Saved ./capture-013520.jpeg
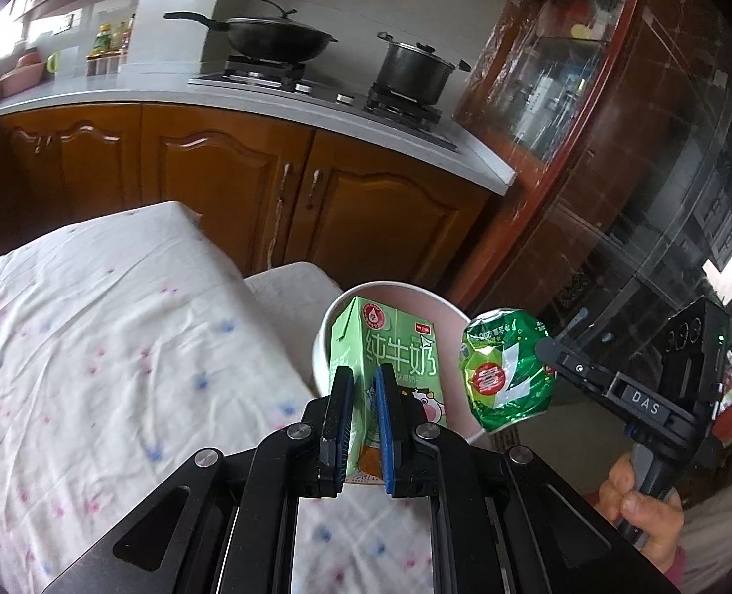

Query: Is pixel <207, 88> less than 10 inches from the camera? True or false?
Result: false
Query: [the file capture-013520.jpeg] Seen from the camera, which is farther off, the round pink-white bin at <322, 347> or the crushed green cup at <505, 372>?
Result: the round pink-white bin
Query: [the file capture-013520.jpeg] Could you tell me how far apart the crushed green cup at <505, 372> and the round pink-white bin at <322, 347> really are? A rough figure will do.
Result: approximately 6 inches
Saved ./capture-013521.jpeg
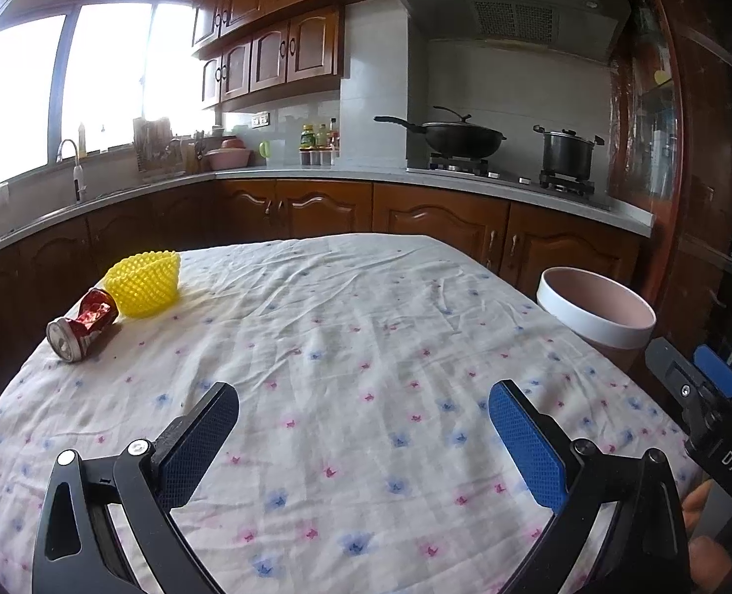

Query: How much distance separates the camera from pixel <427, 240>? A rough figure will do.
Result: approximately 23 inches
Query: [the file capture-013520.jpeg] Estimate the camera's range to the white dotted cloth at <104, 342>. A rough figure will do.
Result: approximately 8 inches
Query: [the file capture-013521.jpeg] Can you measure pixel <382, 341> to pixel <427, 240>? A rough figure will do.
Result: approximately 14 inches
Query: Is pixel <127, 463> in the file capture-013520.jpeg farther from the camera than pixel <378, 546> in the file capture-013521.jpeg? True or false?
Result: true
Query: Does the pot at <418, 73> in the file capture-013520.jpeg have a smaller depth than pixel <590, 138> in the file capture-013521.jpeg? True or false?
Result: true
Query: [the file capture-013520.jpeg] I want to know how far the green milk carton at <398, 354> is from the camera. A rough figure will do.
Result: approximately 5 inches
